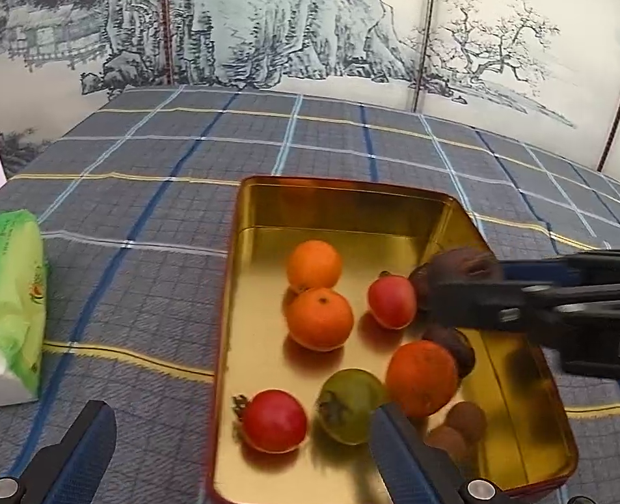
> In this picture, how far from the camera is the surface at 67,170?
387 millimeters from the camera.
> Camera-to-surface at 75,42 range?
Around 635 millimeters.
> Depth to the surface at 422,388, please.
About 191 millimeters.
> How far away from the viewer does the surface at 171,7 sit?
It's roughly 625 millimeters from the lens.
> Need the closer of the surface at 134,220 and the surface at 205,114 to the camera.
The surface at 134,220.
